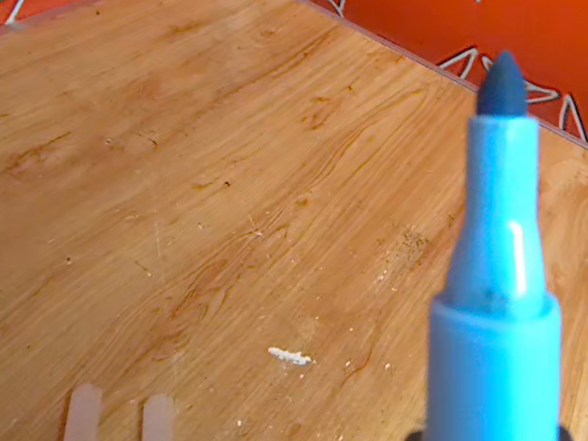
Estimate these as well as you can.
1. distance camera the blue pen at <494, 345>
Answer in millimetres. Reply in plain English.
The depth of the blue pen at <494, 345> is 60 millimeters.
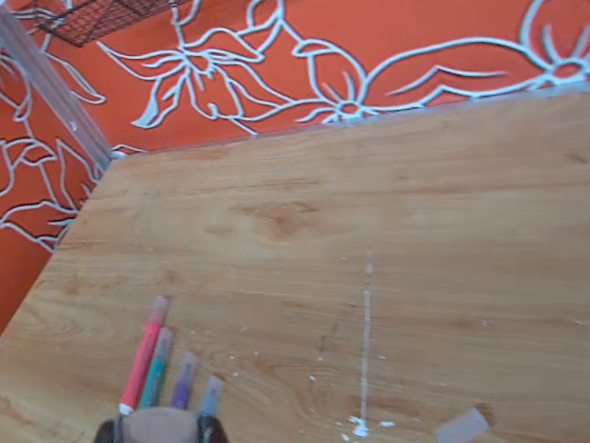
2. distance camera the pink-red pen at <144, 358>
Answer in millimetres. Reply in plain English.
The depth of the pink-red pen at <144, 358> is 540 millimeters.
